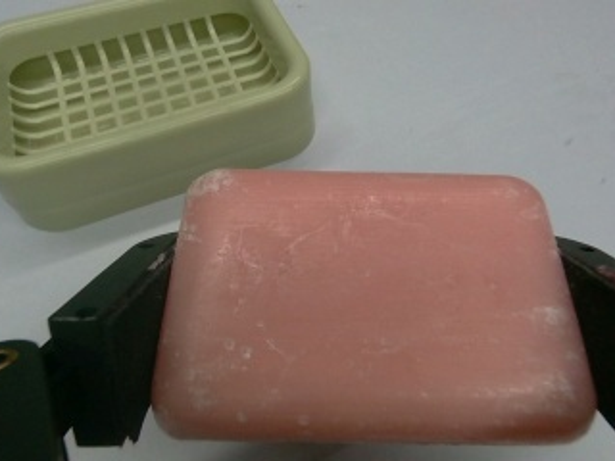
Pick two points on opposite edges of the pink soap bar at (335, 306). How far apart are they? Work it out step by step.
True size ≈ 7.1 cm
Edges: (167, 303), (573, 311)
Apparent size = √((573 − 167)² + (311 − 303)²) = 406 px
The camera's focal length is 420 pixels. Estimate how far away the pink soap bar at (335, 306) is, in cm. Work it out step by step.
Depth = focal length × true size ÷ apparent size = 420 × 7.1 ÷ 406 = 7.3 cm
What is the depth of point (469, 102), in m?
0.20
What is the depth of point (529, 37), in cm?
22.0
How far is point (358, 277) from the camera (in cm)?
7.4
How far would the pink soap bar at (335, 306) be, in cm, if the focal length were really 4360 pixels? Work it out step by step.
Depth = focal length × true size ÷ apparent size = 4360 × 7.1 ÷ 406 = 76.2 cm
